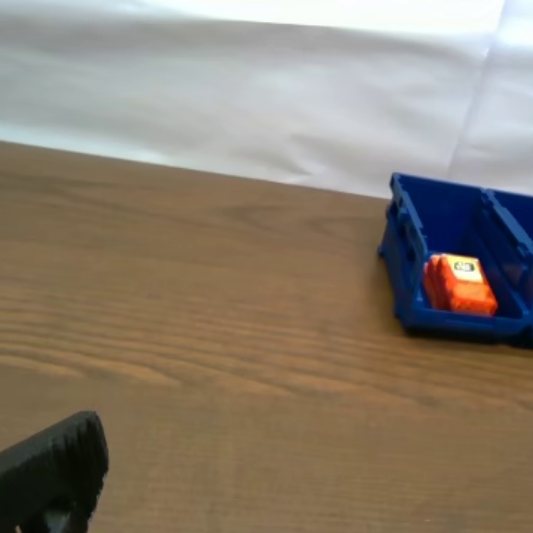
* **side shift to align with the orange box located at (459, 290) (inches; use signs: + is right):** 3.5
* **the orange box along-axis offset from fingertips (inches):** 10.8
